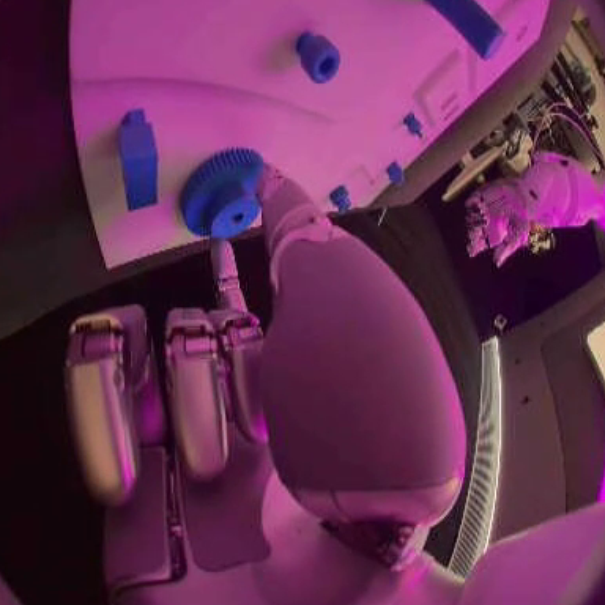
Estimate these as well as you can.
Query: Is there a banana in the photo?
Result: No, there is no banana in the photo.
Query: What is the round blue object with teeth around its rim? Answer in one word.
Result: Gear
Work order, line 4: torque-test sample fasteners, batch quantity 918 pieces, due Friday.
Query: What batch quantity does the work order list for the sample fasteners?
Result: 918 pieces
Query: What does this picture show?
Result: Under pinkish-purple light, a robotic hand reaches toward a pale panel with several blue parts on it, while another robotic hand is visible off to the right.
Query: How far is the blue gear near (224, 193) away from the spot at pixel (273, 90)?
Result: My estimate is 5.1 cm.
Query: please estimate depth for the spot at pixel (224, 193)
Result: Somewhere near 10.5 cm.
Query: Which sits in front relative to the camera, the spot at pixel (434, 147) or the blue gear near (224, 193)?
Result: The blue gear near (224, 193), by the look of it.
